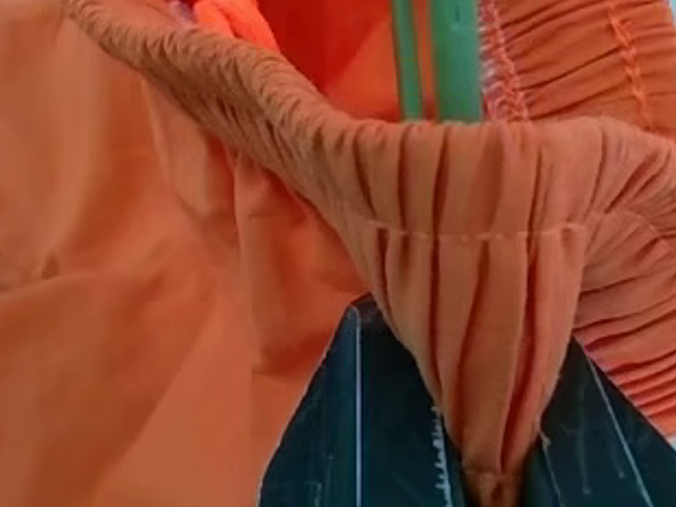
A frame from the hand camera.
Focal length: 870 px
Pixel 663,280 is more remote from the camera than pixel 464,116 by 0.028 metres.
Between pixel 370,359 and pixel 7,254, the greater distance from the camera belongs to pixel 7,254.
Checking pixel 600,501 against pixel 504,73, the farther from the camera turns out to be pixel 504,73.
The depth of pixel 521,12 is 0.130 metres.
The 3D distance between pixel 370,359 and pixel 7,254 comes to 0.198 metres.
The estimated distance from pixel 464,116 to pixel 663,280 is 0.043 metres.
